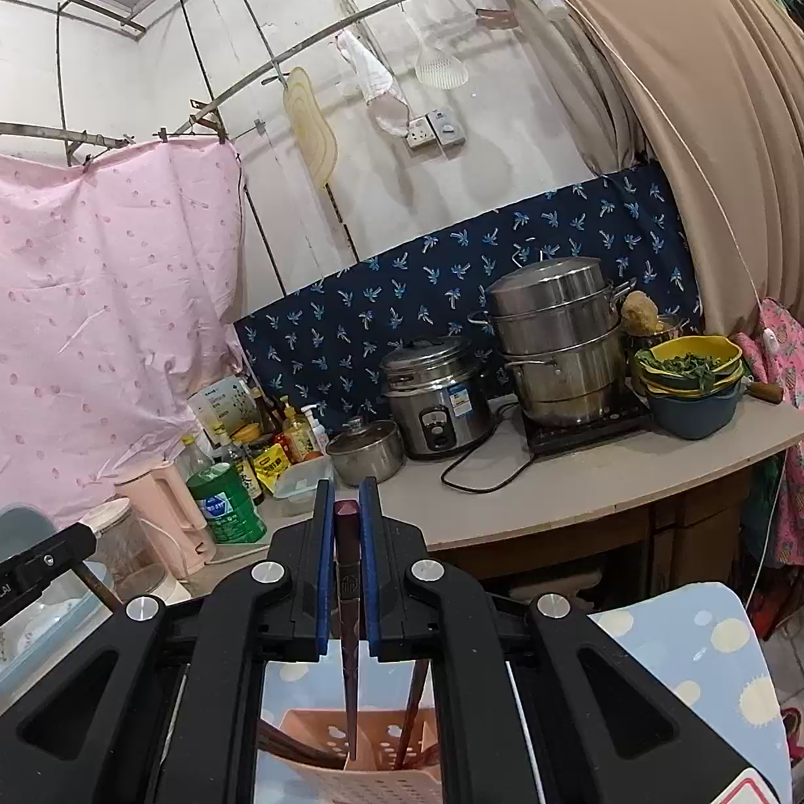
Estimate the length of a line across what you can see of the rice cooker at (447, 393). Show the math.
Actual span: about 21.9 cm
Opposite edges: (390, 408), (479, 386)
Apparent span = sqrt((479 - 390)^2 + (408 - 386)^2) = 92 px
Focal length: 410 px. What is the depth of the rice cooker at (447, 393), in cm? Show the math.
Distance from the camera = focal length * actual span / apparent span = 410 * 21.9 / 92 = 97.6 cm
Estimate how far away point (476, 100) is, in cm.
98.0
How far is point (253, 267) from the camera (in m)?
1.368
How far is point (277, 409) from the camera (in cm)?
132.6
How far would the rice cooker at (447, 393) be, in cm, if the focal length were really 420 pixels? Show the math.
Distance from the camera = focal length * actual span / apparent span = 420 * 21.9 / 92 = 100.0 cm
